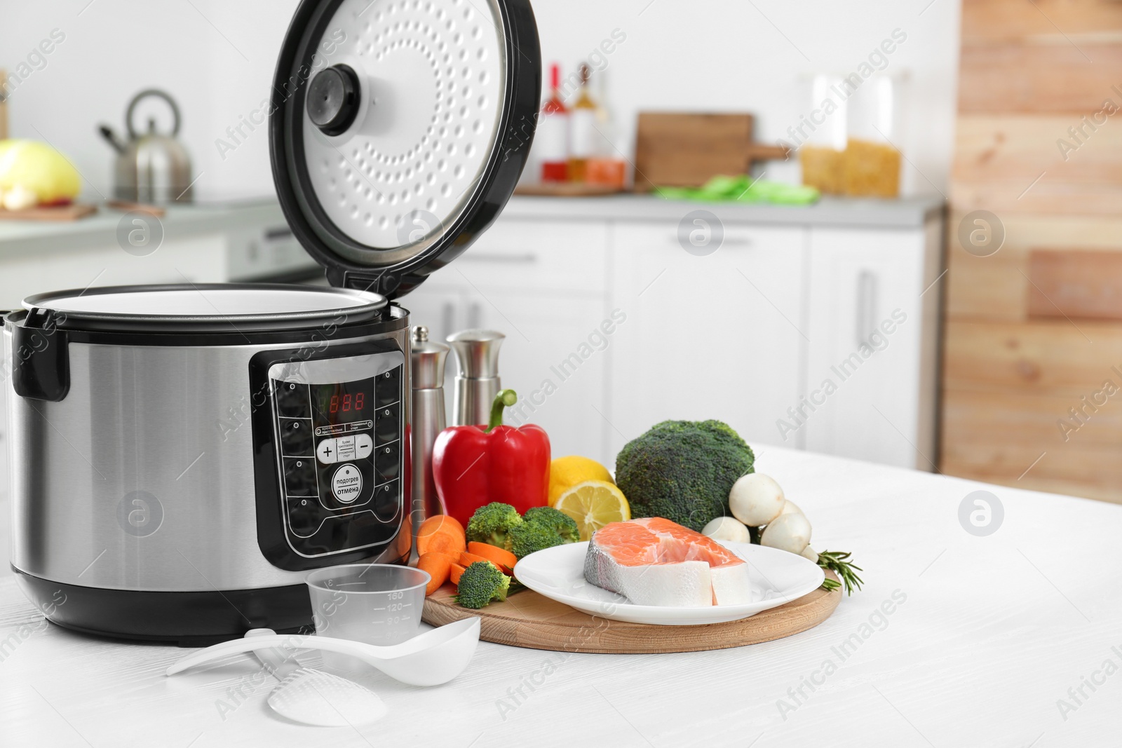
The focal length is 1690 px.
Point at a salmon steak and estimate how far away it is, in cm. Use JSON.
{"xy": [665, 566], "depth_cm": 110.9}
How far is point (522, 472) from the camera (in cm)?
128.2
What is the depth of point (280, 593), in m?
1.09
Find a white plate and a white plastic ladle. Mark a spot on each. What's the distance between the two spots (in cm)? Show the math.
White plate: pixel (613, 606), depth ≈ 109.3 cm
White plastic ladle: pixel (392, 661), depth ≈ 102.7 cm
Gap in the image plane ≈ 13.9 cm
Depth gap = 109.3 - 102.7 = 6.6 cm
Straight-line distance = sqrt(gap in the image plane^2 + depth gap^2) = sqrt(13.9^2 + 6.6^2) = 15.4 cm
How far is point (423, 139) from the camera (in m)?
1.22
